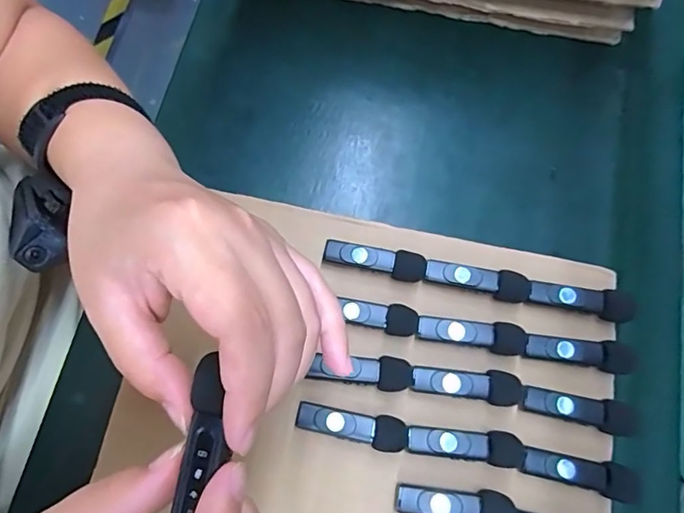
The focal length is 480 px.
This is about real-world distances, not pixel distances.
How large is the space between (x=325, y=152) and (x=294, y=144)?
0.025 m

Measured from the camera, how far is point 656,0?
0.373 m

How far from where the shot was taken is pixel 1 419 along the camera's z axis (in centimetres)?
30.2

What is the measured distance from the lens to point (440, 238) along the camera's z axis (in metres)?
0.329

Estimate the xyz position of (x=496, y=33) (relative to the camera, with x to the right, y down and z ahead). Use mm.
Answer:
(130, -190, 417)

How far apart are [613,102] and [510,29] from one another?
102 millimetres

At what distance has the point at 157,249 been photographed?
150 mm

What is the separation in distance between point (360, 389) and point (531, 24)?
1.078 feet

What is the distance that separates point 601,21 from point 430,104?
151 millimetres

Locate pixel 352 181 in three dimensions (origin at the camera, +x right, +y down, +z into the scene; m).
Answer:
(0.008, -0.057, 0.365)

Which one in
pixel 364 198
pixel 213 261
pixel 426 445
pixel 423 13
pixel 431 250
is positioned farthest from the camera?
pixel 423 13

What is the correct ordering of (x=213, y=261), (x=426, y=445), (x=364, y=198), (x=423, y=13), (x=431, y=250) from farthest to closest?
(x=423, y=13), (x=364, y=198), (x=431, y=250), (x=426, y=445), (x=213, y=261)

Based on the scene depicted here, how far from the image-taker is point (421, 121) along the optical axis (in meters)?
0.383

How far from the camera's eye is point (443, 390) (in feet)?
0.931

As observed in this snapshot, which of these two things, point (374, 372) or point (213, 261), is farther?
point (374, 372)

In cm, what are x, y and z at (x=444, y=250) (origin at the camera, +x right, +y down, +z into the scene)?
(6.8, -0.4, 33.0)

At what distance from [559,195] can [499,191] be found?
0.048 metres

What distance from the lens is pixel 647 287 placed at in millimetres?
361

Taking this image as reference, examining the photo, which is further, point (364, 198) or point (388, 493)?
point (364, 198)

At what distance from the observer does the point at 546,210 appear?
0.378 metres

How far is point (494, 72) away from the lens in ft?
1.293

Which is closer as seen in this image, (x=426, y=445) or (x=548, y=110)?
(x=426, y=445)

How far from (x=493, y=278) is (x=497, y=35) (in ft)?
0.756
